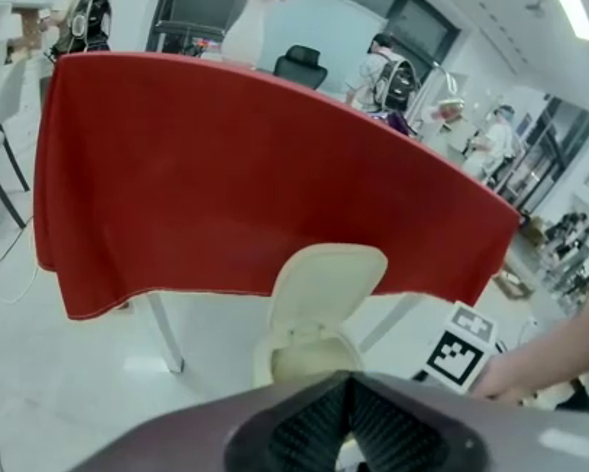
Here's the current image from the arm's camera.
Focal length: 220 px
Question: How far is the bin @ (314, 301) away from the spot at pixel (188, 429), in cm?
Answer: ~34.0 cm

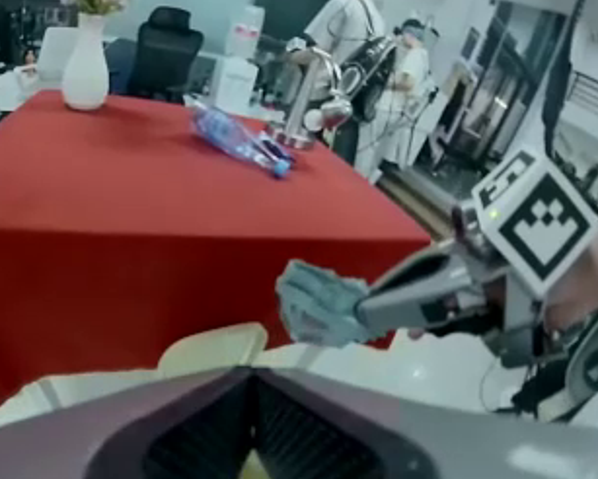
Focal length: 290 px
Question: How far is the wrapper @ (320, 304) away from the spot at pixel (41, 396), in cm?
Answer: ~61.8 cm

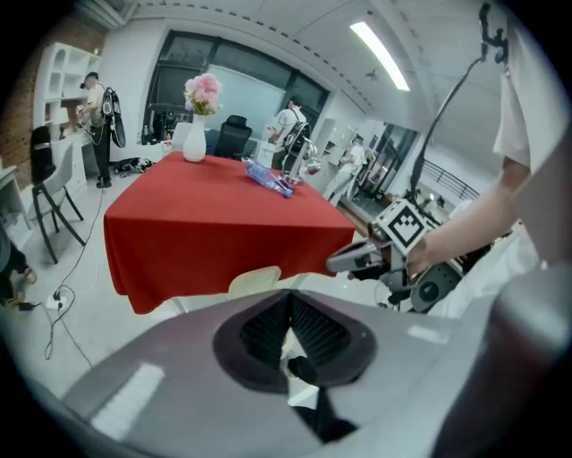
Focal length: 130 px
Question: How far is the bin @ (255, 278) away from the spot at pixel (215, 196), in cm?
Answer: ~28.6 cm

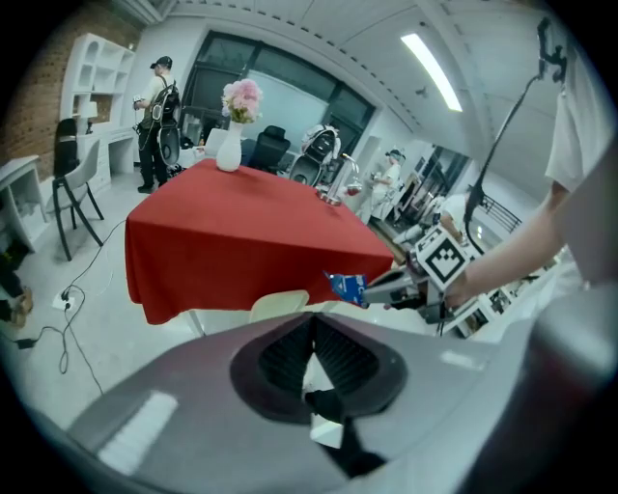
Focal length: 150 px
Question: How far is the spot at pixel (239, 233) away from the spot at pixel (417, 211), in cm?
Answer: ~593.0 cm

